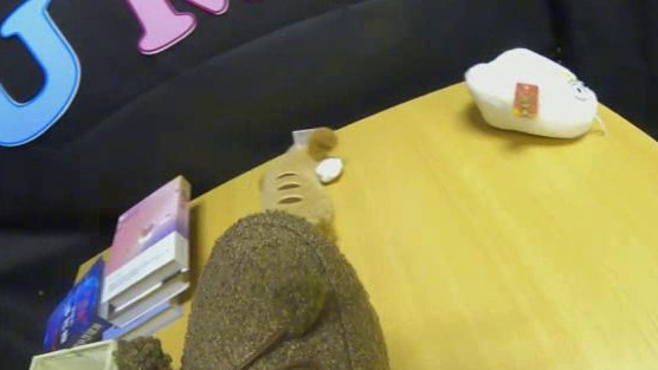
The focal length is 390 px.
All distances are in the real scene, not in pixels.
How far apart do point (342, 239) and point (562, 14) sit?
82.4 cm

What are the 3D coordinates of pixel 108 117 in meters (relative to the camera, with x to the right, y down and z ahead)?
(-0.451, -0.178, 0.697)

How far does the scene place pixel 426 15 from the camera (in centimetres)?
73.1

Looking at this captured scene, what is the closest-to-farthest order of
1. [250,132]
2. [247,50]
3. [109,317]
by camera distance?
1. [109,317]
2. [247,50]
3. [250,132]

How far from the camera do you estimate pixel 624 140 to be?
17.04 inches

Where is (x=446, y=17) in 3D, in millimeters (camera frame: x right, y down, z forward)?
(233, -426, 738)

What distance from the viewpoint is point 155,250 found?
0.519 metres

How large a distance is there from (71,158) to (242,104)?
15.92 inches

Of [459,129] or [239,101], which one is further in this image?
[239,101]

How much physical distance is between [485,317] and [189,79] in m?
0.685

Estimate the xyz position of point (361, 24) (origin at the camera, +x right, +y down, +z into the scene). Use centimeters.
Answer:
(5.4, -37.5, 71.9)

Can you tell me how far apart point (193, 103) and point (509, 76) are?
1.874ft

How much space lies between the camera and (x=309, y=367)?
0.110 m

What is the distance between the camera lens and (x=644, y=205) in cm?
34.2

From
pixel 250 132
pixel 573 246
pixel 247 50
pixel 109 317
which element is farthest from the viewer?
pixel 250 132

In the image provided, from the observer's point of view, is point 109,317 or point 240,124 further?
point 240,124

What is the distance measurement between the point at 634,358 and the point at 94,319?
0.742 metres

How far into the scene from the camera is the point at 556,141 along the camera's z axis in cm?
48.9

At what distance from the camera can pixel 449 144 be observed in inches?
23.05

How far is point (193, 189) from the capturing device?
841 millimetres

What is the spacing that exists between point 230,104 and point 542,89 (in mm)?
567

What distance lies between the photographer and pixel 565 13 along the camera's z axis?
28.73 inches
